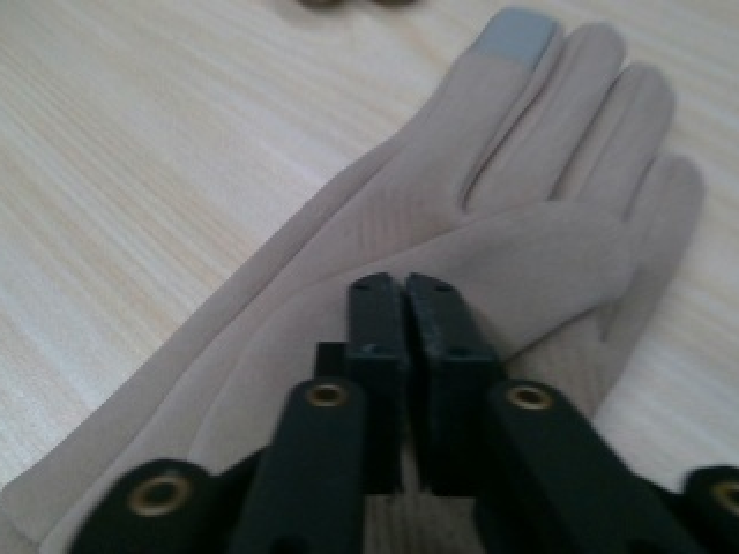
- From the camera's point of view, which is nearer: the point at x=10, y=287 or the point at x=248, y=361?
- the point at x=248, y=361
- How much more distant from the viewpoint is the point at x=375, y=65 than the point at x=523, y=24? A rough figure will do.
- approx. 2 centimeters
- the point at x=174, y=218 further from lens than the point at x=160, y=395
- yes
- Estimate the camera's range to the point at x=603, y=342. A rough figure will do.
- approx. 10 centimeters
